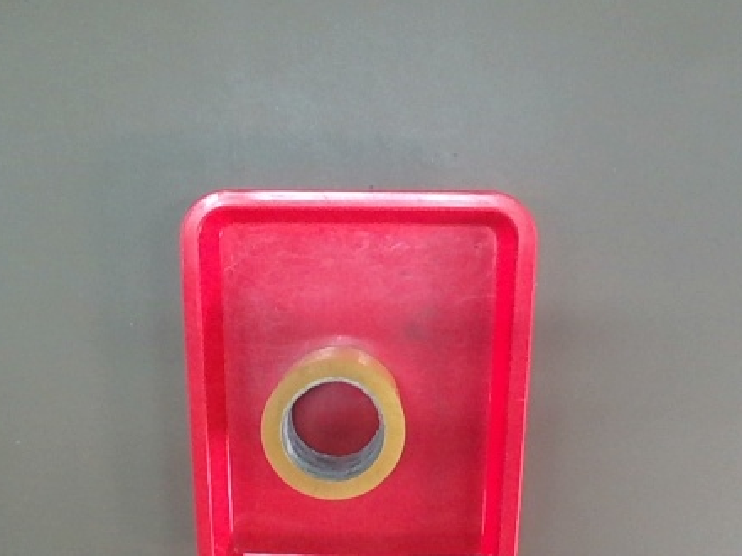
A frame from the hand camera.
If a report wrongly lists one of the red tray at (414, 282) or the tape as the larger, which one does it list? the tape
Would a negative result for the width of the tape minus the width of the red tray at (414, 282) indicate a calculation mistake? no
